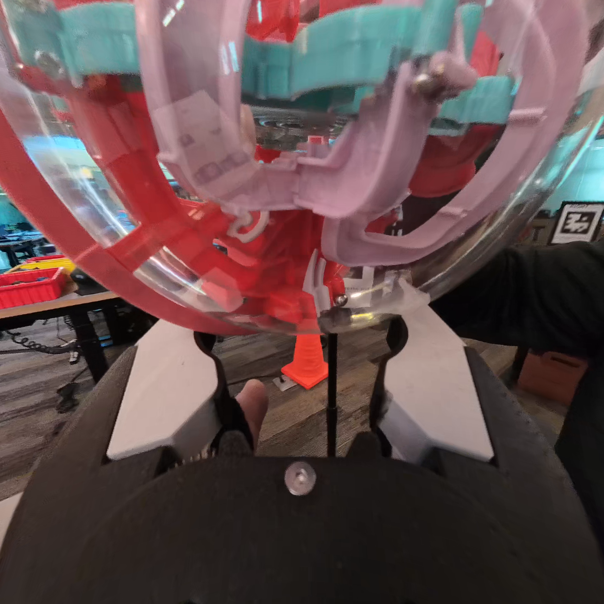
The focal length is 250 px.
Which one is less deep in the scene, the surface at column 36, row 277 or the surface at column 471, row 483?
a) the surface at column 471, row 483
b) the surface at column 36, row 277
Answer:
a
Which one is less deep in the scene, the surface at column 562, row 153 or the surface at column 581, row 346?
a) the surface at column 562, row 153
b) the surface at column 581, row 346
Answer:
a
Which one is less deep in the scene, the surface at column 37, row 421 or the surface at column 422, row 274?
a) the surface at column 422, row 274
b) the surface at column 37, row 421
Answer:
a
